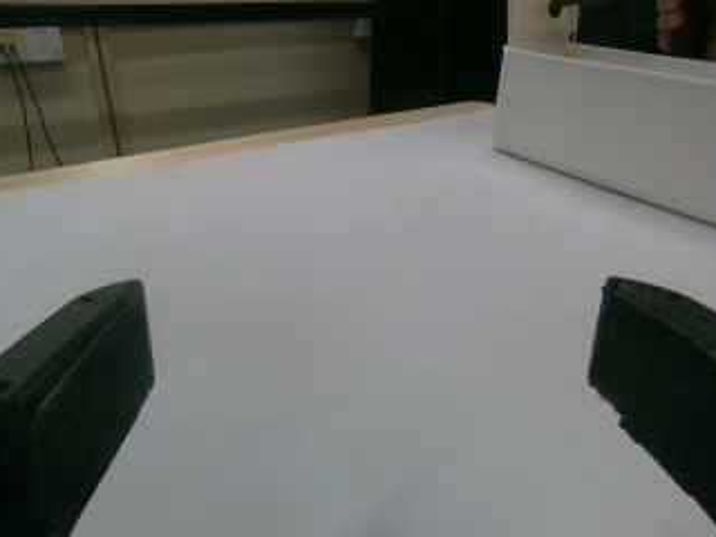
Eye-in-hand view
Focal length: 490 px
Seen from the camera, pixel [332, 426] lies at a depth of 19.0 centimeters.
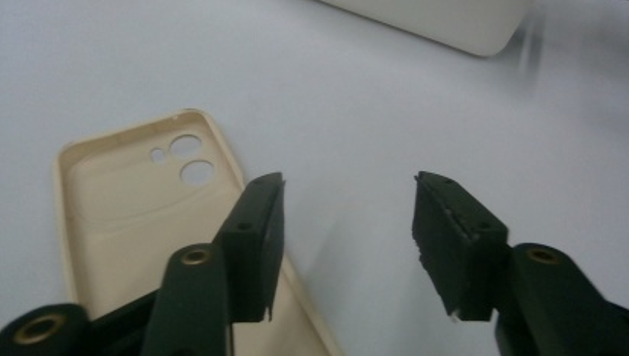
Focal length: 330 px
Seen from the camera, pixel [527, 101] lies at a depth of 24.4 centimeters.
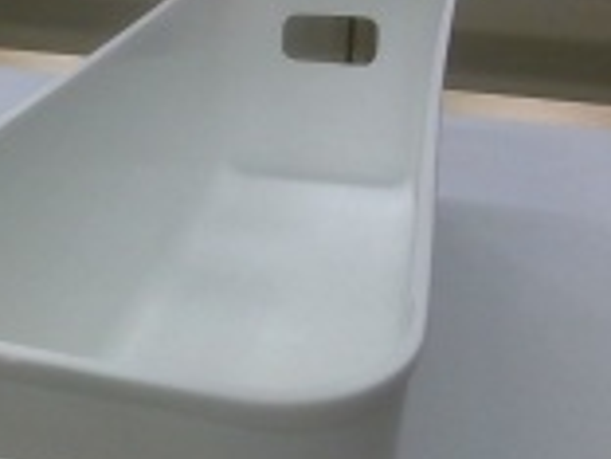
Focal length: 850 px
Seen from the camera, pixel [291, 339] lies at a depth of 28.1 centimeters.
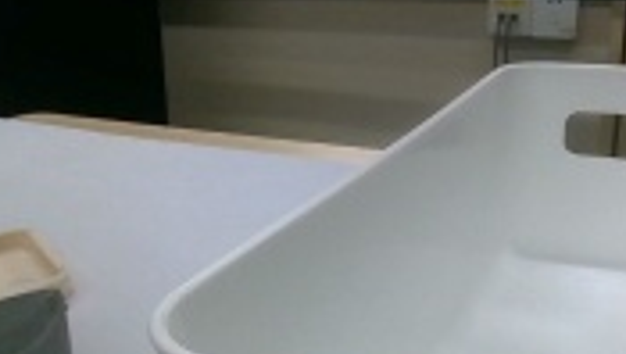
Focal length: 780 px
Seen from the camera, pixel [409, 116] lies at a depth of 169.6 centimeters.
